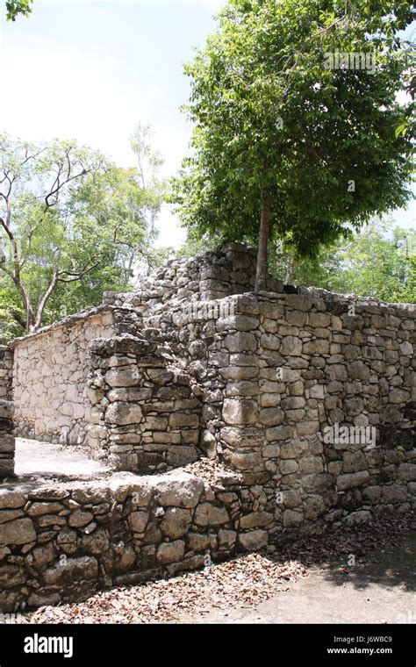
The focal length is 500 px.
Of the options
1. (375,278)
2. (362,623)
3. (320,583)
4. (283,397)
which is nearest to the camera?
(362,623)

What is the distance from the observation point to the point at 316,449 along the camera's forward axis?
6.73 metres

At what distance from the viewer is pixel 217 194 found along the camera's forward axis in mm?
8414

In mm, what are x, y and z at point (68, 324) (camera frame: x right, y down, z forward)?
(-2377, -157, 8484)

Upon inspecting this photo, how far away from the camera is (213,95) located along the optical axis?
24.6 ft

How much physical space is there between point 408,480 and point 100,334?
5.37m

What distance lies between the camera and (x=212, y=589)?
507 centimetres

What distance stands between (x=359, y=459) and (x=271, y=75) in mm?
5520

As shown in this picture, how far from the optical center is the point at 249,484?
5.96 meters

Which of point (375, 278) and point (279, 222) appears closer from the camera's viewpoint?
point (279, 222)

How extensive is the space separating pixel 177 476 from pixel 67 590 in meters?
1.64

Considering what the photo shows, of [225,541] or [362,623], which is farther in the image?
[225,541]

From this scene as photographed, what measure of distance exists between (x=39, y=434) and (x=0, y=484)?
4620mm

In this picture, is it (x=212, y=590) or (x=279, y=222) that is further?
(x=279, y=222)

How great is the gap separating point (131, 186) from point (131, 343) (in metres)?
19.3

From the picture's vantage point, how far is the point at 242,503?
5895mm

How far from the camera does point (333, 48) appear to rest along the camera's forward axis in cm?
623

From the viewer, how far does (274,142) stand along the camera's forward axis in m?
6.98

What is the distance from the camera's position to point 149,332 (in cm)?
714

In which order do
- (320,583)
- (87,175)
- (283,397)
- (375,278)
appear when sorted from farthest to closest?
(87,175), (375,278), (283,397), (320,583)

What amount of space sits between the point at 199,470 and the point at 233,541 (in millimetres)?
875

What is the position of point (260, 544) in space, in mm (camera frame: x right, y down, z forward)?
(624, 2524, 5938)

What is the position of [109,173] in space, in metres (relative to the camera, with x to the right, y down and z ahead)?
(-4.39, -7.12, 22.08)
